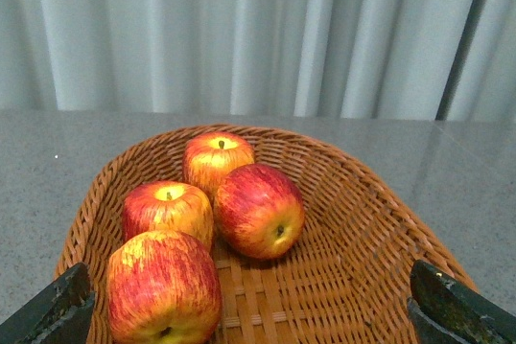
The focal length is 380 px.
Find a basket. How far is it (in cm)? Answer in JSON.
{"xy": [315, 333], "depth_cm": 25.1}
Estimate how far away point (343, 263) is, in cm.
30.9
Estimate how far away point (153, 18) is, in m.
0.58
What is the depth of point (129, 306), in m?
0.20
